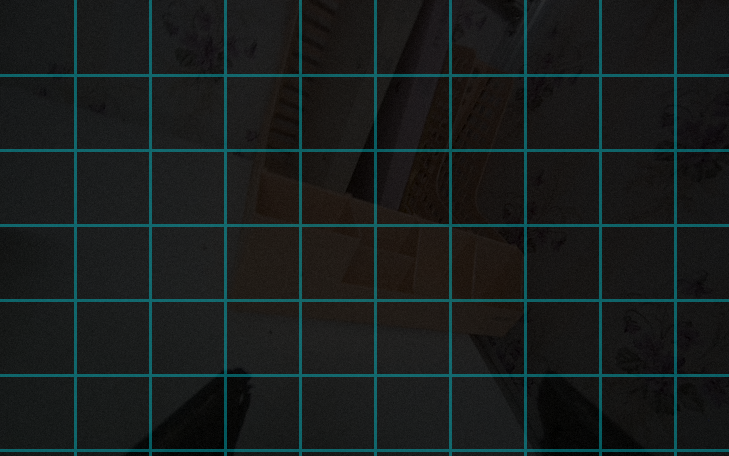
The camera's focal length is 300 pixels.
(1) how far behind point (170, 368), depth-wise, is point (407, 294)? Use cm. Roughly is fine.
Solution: 9
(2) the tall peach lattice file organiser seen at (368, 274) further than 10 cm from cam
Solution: yes
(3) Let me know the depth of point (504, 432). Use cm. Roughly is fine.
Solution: 27
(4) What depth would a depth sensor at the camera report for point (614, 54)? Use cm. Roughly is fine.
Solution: 37
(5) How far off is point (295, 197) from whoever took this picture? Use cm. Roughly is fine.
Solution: 28
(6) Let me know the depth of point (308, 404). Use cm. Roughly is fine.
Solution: 22
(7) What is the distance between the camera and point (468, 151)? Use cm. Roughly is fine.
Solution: 53
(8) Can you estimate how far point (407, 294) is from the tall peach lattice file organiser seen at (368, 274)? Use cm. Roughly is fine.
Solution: 4
